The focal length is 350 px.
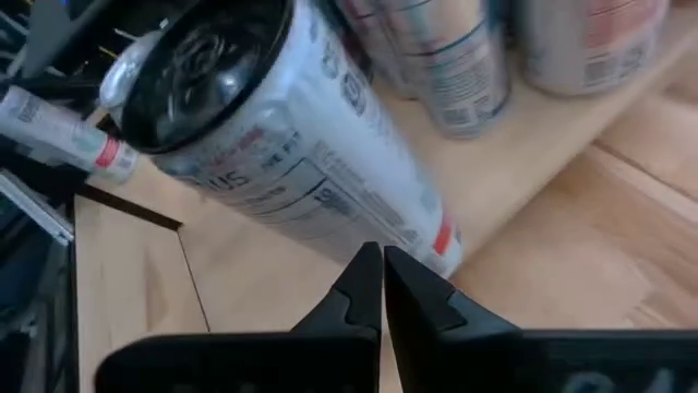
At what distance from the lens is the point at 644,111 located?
22.1cm

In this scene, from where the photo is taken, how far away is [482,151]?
0.21 m

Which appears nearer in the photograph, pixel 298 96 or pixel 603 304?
pixel 298 96

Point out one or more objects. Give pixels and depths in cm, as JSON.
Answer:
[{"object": "shelf", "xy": [524, 187], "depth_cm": 19.3}]

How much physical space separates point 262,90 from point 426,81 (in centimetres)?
12.8

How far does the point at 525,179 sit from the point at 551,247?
52 millimetres

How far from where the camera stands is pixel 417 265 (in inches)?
3.42

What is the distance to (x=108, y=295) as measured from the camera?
411 millimetres

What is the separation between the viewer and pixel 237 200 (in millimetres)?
90

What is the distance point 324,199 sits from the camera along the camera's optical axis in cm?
9.7

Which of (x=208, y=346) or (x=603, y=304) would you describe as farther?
(x=603, y=304)

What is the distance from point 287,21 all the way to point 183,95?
35 mm

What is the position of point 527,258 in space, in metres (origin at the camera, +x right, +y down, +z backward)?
(0.106, 0.038, -0.218)

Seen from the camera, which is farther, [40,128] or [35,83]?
[35,83]

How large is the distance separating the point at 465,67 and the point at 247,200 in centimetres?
12.9

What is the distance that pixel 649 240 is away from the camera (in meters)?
0.19

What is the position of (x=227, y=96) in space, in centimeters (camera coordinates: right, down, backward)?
(-2.8, -2.2, -7.7)

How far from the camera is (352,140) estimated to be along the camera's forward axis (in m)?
0.09
